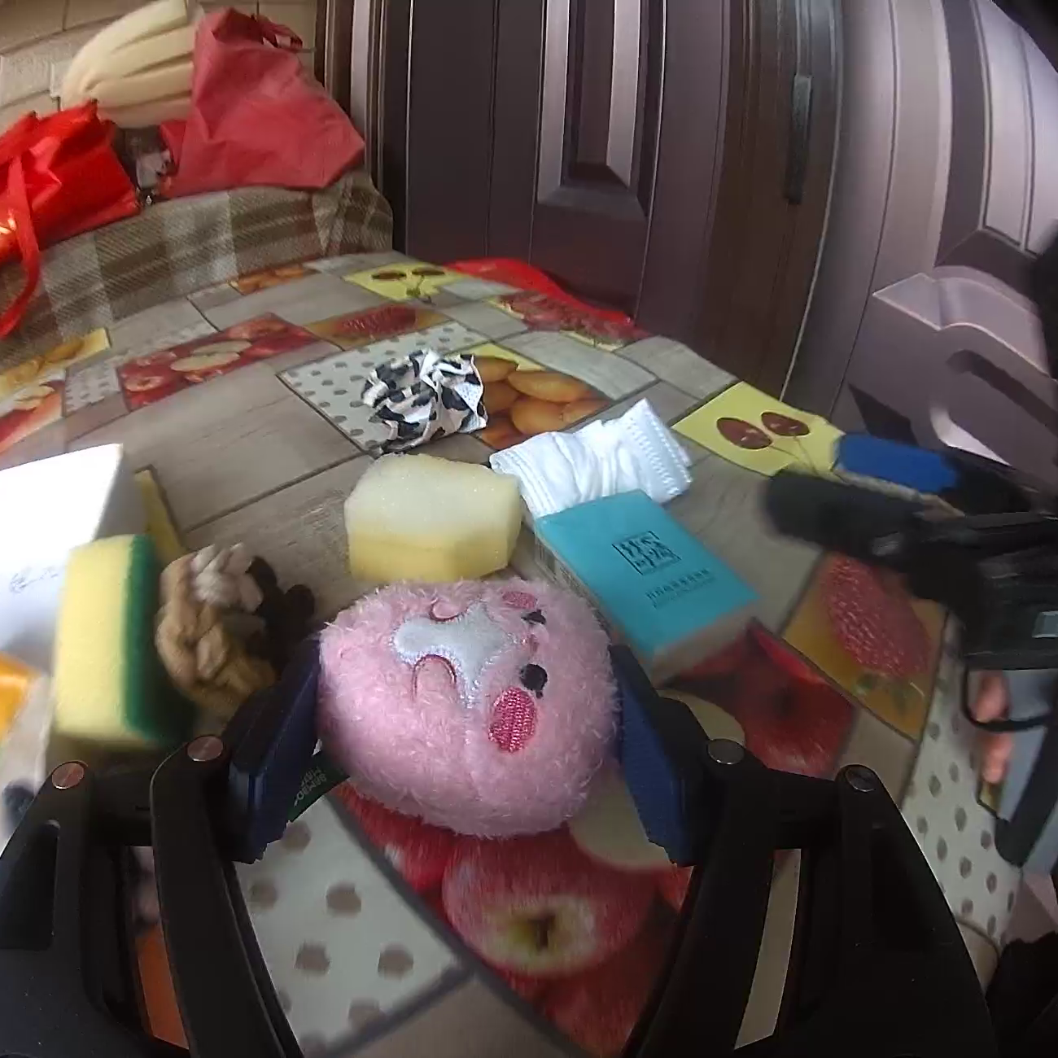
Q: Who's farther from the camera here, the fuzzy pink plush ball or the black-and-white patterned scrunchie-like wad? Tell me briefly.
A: The farther one is the black-and-white patterned scrunchie-like wad.
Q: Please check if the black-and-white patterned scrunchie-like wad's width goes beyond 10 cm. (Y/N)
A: N
